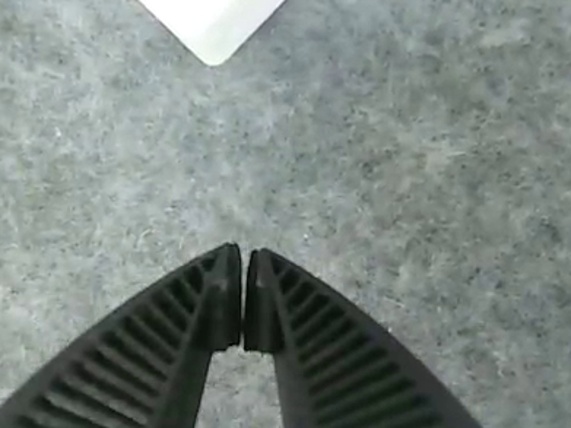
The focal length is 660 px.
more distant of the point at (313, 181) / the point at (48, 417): the point at (313, 181)
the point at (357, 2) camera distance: 0.167 m
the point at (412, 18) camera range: 0.167 m
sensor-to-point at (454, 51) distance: 0.168 m
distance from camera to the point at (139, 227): 0.171 m
